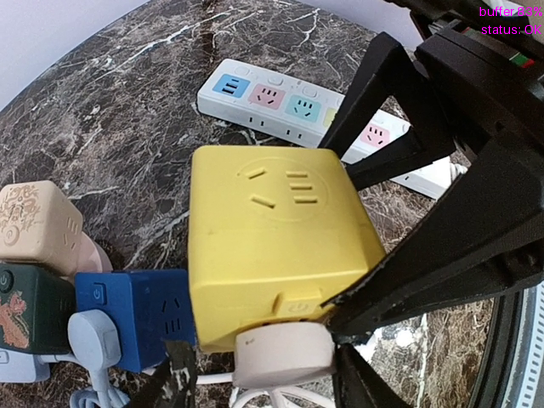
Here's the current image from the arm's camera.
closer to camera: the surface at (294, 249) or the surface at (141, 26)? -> surface at (294, 249)
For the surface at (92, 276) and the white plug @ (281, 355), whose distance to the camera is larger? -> surface at (92, 276)
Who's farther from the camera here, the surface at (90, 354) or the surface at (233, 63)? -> surface at (233, 63)
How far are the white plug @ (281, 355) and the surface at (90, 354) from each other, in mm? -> 122
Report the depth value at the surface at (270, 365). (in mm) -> 75
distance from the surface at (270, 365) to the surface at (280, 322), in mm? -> 14
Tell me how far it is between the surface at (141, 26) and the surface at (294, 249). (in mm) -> 507
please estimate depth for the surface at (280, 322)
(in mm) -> 84
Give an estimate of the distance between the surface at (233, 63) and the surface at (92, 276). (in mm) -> 280
